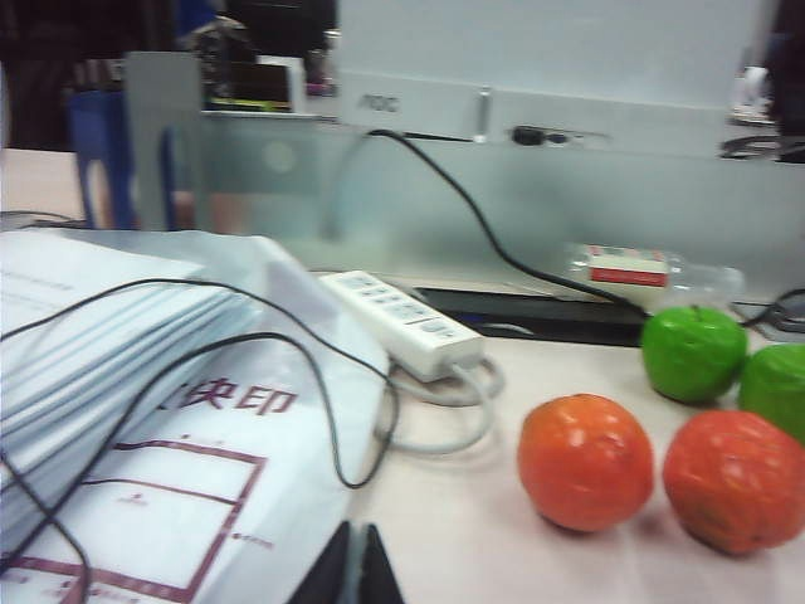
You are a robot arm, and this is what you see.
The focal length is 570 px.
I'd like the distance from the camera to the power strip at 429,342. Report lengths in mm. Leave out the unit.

451

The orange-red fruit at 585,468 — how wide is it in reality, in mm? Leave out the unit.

71

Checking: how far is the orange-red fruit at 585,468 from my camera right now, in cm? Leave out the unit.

30.3

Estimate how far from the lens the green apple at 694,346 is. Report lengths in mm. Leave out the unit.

444

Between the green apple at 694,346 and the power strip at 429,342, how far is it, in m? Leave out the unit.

0.205

